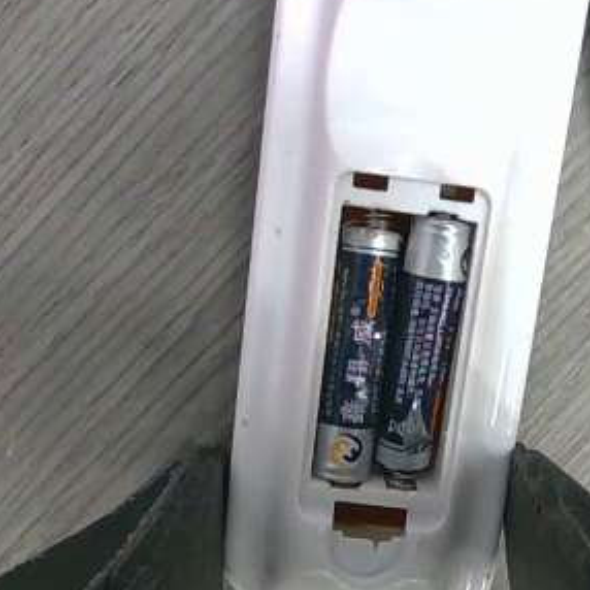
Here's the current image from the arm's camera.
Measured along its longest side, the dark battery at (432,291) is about 46 mm.
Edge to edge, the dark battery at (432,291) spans 10 mm.
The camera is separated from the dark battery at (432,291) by 128 mm.
